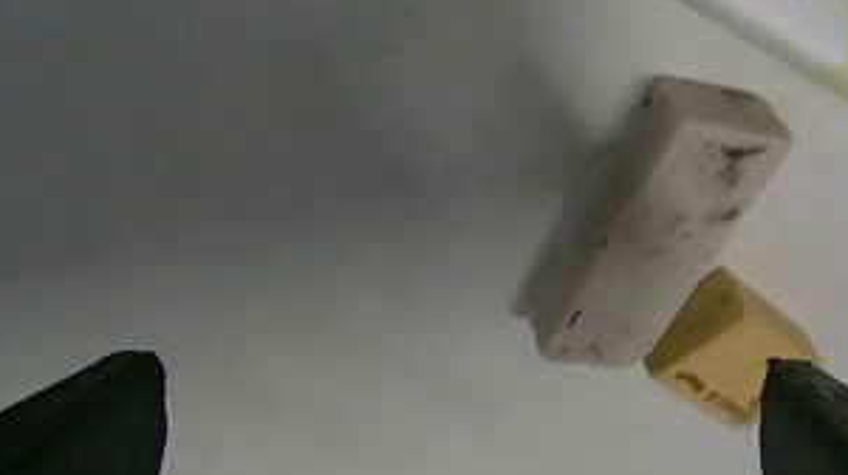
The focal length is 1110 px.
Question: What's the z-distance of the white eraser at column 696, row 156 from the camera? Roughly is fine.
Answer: It's roughly 16 centimeters from the lens.

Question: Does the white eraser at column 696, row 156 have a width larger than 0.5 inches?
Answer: yes

